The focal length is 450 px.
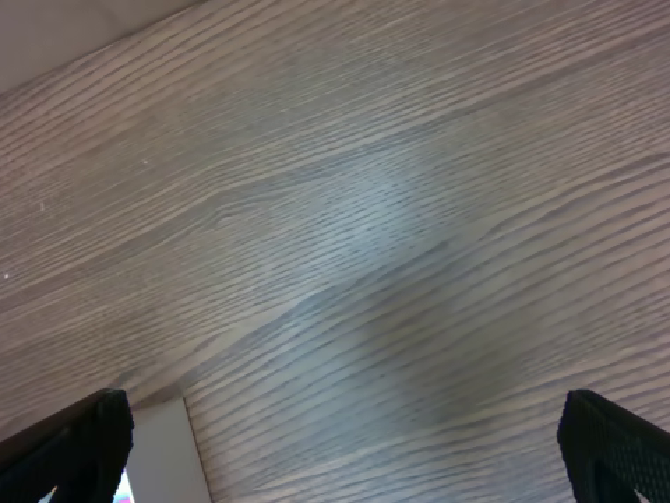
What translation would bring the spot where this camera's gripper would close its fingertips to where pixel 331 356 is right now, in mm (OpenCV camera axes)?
(-3, 45, 246)

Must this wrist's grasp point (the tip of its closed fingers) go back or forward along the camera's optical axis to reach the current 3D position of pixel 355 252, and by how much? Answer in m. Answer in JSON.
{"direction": "forward", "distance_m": 0.247}

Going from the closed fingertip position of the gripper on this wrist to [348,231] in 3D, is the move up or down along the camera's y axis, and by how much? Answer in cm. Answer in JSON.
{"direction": "up", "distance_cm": 5.0}

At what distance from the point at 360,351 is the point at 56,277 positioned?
9.93 inches

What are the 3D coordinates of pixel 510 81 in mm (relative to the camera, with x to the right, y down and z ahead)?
(131, -127, 335)

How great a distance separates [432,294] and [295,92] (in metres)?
0.187

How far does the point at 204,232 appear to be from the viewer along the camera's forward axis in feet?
1.164

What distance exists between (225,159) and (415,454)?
26.5 cm

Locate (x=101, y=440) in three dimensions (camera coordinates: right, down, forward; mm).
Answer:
(-45, 36, 87)

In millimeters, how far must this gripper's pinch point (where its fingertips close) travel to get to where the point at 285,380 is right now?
259

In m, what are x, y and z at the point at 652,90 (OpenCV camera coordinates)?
(0.231, -0.117, 0.325)

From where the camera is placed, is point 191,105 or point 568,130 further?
point 191,105

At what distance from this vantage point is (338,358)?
13.39 inches

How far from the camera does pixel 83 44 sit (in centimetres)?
36.0

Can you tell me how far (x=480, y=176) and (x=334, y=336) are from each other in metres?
0.161

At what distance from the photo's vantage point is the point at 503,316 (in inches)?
12.96

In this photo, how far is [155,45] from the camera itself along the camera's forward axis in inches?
14.38

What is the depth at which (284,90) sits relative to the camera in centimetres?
35.3

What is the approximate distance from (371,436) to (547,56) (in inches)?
12.25

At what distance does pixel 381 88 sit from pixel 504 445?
27.9cm

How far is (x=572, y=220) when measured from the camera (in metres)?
0.327

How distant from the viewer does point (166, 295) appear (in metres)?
0.356

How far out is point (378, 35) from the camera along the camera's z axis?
1.138 ft

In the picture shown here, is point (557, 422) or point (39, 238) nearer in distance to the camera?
point (557, 422)

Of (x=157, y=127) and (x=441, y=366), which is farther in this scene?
(x=157, y=127)
